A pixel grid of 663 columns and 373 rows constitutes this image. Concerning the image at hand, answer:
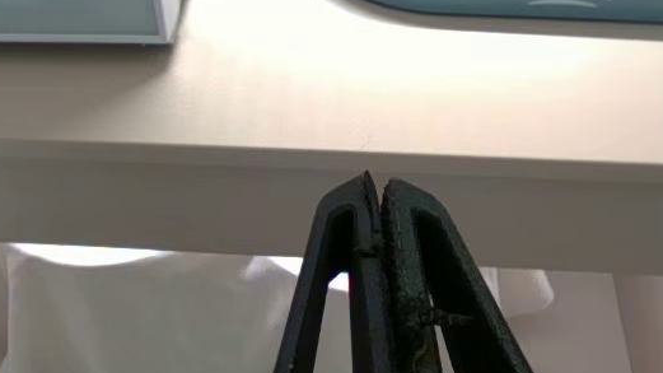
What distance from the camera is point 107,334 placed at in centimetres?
77.5

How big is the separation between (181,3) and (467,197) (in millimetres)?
231

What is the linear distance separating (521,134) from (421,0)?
128 millimetres

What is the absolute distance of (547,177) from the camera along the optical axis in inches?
18.01

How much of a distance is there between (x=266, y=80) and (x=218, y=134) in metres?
0.05

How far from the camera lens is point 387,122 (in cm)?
47.0

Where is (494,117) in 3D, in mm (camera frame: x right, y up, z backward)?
(90, 38, -473)

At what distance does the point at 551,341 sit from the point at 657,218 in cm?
51.0

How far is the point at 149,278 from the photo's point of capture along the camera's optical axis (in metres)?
0.74

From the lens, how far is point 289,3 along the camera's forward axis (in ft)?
1.81

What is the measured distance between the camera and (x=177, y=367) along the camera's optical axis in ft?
2.63

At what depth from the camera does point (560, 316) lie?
983 mm

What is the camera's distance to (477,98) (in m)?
0.49

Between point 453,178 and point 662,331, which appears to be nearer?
point 453,178

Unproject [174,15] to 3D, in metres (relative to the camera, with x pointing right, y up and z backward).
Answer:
(-0.095, 0.102, -0.507)

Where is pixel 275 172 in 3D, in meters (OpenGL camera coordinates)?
(-0.032, 0.007, -0.466)

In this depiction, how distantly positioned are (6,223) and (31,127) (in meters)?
0.08

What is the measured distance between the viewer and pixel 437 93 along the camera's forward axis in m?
0.49

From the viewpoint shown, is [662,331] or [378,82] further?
[662,331]

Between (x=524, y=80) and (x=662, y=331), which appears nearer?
(x=524, y=80)

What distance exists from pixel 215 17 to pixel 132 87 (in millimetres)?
83
